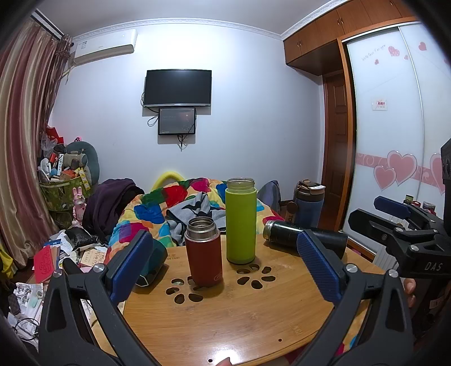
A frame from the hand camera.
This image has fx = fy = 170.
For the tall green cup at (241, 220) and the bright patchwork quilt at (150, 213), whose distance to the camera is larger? The bright patchwork quilt
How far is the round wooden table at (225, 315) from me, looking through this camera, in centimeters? About 21 cm
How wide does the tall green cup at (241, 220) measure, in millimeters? About 61 mm
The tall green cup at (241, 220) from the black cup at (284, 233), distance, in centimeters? About 13 cm
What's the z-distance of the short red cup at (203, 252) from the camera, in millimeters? About 261 mm
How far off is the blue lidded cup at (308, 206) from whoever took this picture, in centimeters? About 39 cm
